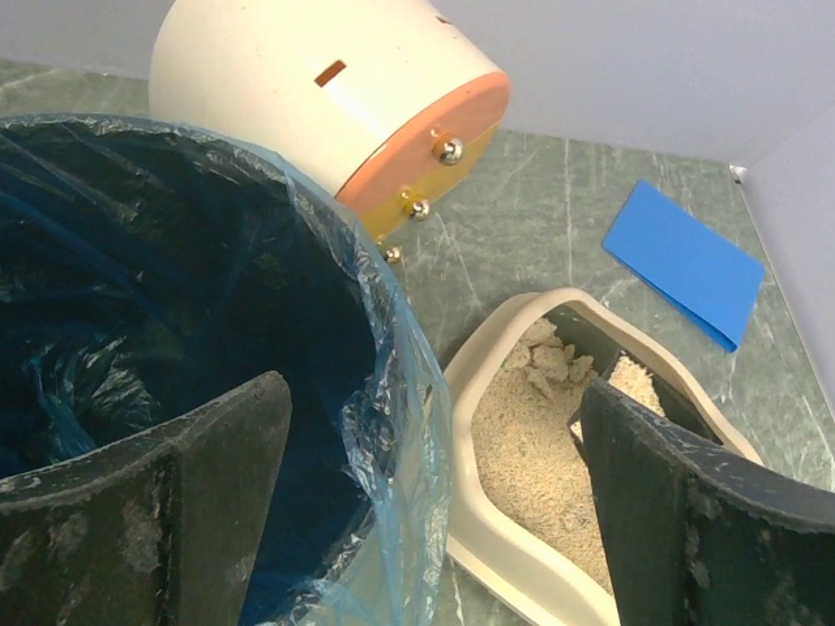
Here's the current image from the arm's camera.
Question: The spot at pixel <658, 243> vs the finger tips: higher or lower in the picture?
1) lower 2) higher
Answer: 2

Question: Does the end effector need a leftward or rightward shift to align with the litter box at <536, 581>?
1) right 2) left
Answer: 1

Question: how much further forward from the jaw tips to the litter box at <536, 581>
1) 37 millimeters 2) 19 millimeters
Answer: 1

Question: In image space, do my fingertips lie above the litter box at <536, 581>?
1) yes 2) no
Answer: 1

